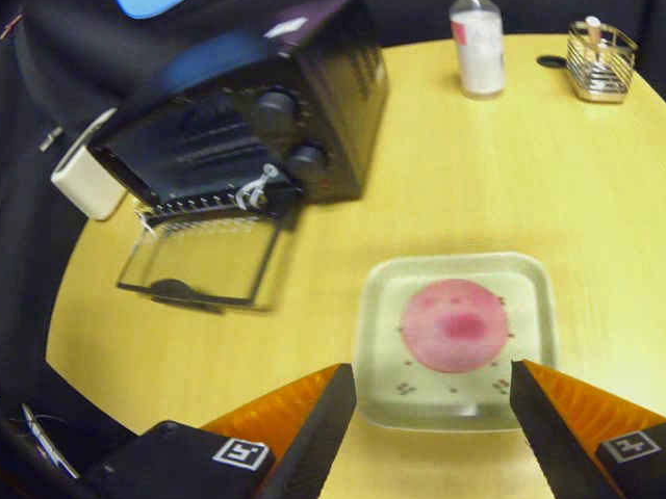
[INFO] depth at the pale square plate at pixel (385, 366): 25.7 centimeters.
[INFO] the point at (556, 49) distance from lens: 39.7 centimeters.
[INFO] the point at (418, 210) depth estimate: 32.3 centimeters.
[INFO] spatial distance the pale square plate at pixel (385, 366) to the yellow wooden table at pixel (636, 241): 25.0 centimeters.
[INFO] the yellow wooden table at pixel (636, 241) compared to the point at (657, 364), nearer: The point at (657, 364).
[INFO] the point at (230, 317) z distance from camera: 35.6 centimeters.
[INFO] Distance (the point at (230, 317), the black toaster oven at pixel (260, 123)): 22.7 centimeters.
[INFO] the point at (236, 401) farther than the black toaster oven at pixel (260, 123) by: 4.5 centimeters.
